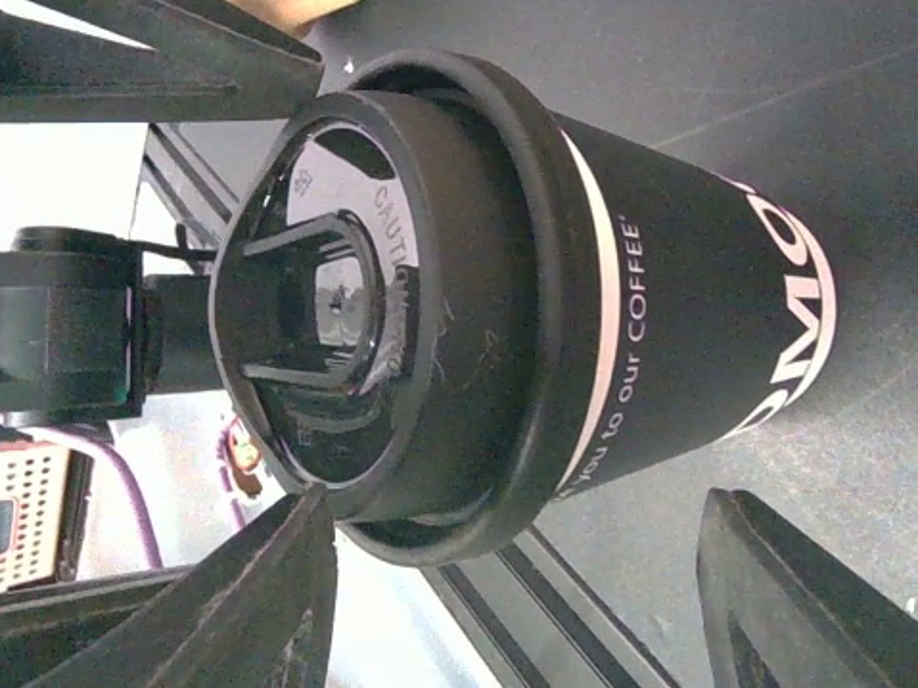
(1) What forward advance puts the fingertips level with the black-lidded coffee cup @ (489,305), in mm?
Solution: 18
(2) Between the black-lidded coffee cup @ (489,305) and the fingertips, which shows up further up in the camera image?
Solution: The black-lidded coffee cup @ (489,305).
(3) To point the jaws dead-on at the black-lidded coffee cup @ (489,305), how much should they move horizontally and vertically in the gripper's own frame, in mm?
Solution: 4 to the left, 23 up
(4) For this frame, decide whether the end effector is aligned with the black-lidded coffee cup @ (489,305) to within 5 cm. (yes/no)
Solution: Yes.
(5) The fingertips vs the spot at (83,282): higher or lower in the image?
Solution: Lower.
